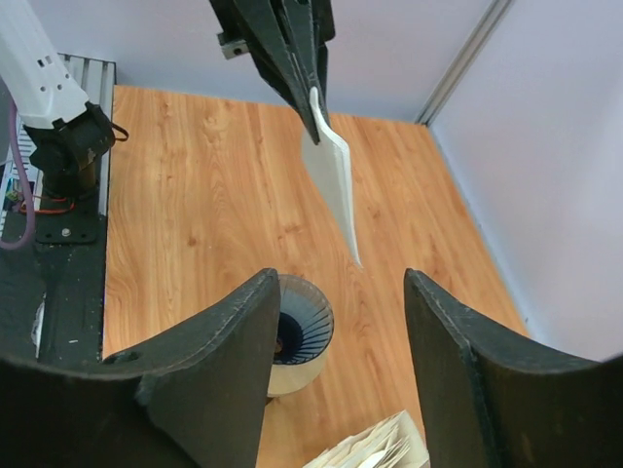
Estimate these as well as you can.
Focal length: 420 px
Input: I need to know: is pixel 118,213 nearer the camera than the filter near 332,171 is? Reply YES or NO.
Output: NO.
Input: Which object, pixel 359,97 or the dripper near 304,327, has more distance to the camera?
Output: Pixel 359,97.
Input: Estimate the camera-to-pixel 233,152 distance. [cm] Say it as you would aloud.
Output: Seventy-nine centimetres.
